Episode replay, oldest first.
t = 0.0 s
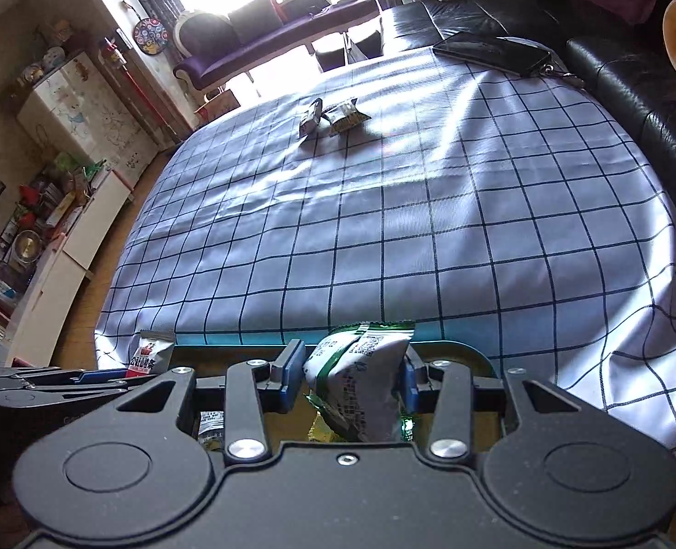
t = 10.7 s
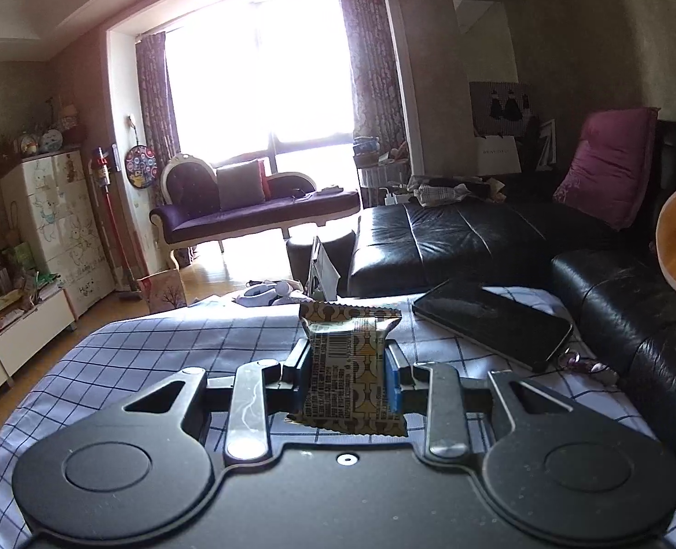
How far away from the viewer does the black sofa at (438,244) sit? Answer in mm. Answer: ~1244 mm
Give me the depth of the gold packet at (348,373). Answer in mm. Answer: ~130 mm
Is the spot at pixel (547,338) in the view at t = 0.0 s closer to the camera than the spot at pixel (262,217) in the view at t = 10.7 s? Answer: Yes
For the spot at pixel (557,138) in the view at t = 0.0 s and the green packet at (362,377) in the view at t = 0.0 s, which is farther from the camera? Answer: The spot at pixel (557,138) in the view at t = 0.0 s
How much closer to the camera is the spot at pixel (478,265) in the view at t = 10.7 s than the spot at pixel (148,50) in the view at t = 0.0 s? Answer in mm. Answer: 865 mm
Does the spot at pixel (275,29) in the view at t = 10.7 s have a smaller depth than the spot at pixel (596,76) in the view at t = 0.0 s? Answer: No
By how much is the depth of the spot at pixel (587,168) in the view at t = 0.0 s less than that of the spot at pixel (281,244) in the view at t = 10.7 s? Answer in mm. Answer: 2763 mm
